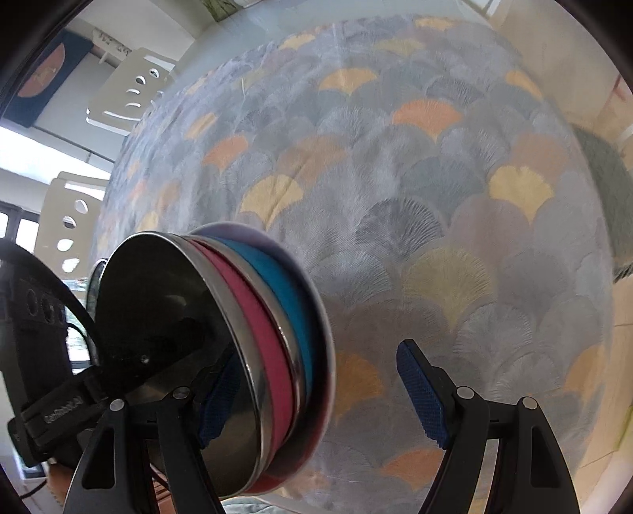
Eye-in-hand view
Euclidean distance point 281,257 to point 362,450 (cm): 13.8
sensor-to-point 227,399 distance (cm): 8.0
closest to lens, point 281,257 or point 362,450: point 281,257
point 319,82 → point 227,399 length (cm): 27.1
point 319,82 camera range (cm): 18.8
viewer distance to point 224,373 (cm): 8.0
